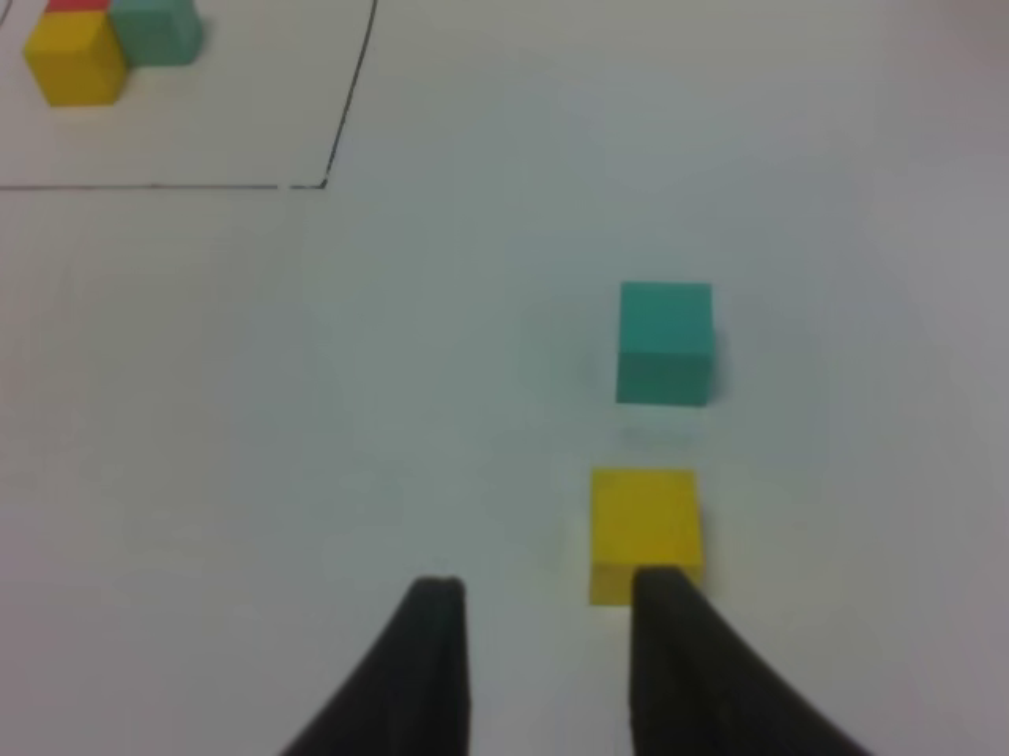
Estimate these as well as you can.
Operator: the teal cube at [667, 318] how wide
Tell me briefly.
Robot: 4.0 centimetres wide.
